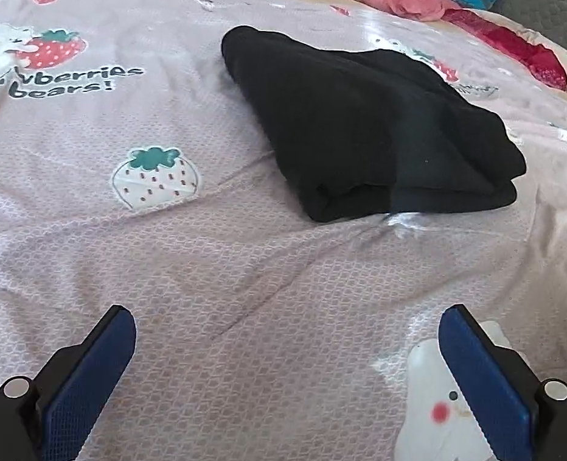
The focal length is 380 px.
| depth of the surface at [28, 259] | 15.1 centimeters |
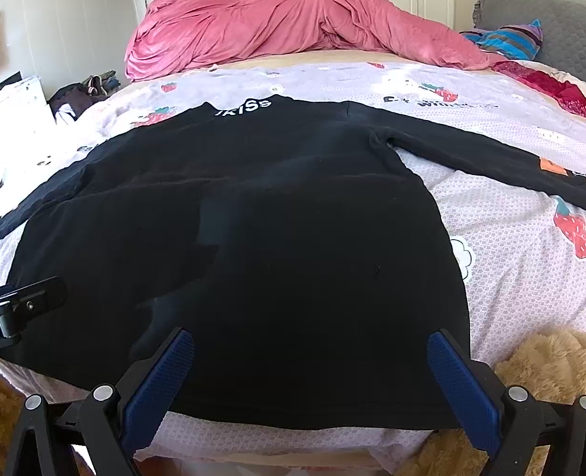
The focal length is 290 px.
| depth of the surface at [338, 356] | 14.2 centimeters |
